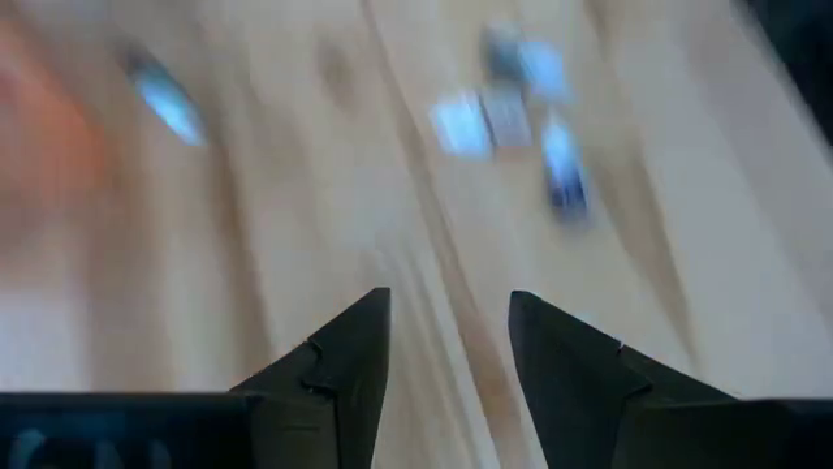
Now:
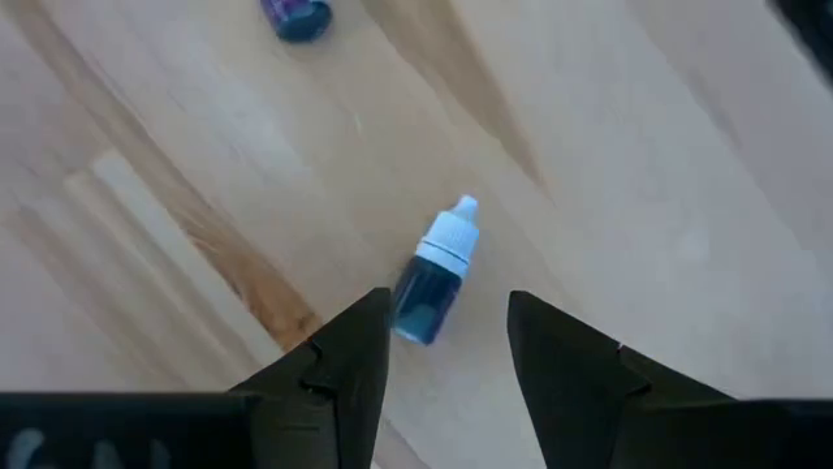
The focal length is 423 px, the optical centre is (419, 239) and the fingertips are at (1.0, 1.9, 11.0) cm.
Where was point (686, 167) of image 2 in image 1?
out of view
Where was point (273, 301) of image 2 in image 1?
[486, 369]
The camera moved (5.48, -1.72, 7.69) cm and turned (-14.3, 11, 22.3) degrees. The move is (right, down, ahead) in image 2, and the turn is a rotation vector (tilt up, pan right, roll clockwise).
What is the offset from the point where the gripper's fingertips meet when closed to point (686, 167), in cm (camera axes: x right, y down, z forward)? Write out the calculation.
Match in image 1: out of view, so can't triangulate
Depth: about 16.6 cm
Right of the camera = (x - centre x) * depth / focal length = (686 - 419) * 16.6 / 423 = 10.5 cm
Down from the camera = (y - centre y) * depth / focal length = (167 - 239) * 16.6 / 423 = -2.8 cm
From the fingertips = (right, down, depth) - fingertips = (10.5, -2.8, 16.6) - (1.0, 1.9, 11.0) = (9.5, -4.7, 5.6) cm
Would the fingertips close on that exact spot? no
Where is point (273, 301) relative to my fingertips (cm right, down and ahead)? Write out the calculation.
Match in image 1: (486, 369)
Lens distortion: small
With the camera's turn undone = (486, 369) rotated by (14.3, -11, -22.3) degrees = (427, 243)
Shift in x = 427 - 273 = 154 px
Pixels from centre = 427 - 419 = 8 px
Depth = (focal length * move right - pixels from centre * move ahead) / shift = (423 * 5.48 - 8 * 7.69) / 154 = (2318.04 - 61.52) / 154 = 2256.52 / 154 = 14.7 cm
Right of the camera = (x - centre x) * depth / focal length = (273 - 419) * 14.7 / 423 = -5.1 cm
Down from the camera = (y - centre y) * depth / focal length = (301 - 239) * 14.7 / 423 = 2.2 cm
From the fingertips = (right, down, depth) - fingertips = (-5.1, 2.2, 14.7) - (1.0, 1.9, 11.0) = (-6.1, 0.3, 3.7) cm
Would the fingertips close on that exact spot? no
